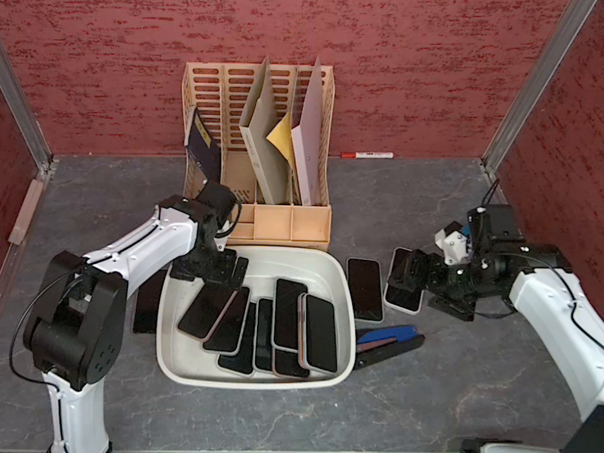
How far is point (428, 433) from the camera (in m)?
0.817
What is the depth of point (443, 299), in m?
0.733
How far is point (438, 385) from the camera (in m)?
0.877
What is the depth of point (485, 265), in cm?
61.1
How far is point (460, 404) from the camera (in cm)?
84.9
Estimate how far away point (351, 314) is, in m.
0.874
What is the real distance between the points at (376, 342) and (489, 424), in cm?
23.2
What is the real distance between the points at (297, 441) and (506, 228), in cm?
49.2
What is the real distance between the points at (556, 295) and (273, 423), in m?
0.508
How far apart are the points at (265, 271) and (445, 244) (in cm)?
37.4
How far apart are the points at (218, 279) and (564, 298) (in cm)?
51.4
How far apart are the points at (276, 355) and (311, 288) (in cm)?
17.7
